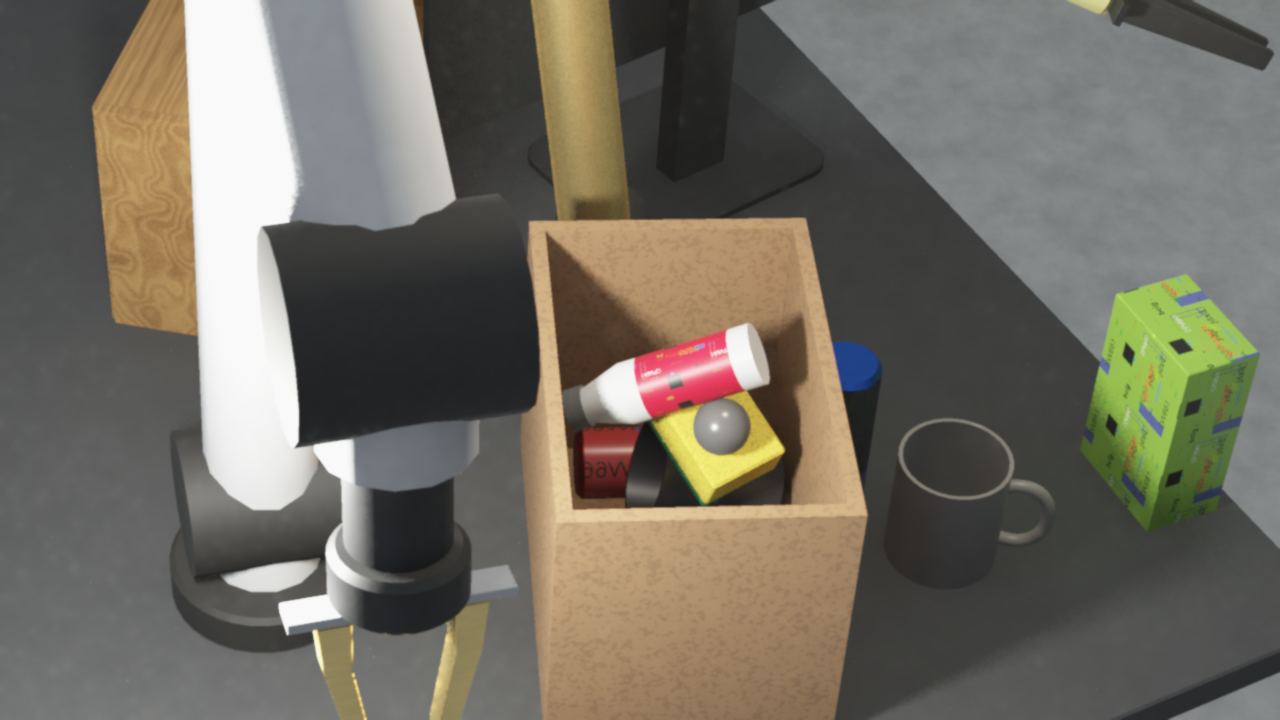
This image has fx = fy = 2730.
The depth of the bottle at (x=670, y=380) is 1.86 m.
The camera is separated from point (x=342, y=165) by 1.26 m.
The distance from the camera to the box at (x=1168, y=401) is 1.99 m.
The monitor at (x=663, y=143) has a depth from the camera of 2.32 m.
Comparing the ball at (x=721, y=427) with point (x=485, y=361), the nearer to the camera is point (x=485, y=361).
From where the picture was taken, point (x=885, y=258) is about 2.29 m away.
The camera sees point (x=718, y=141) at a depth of 2.34 m.
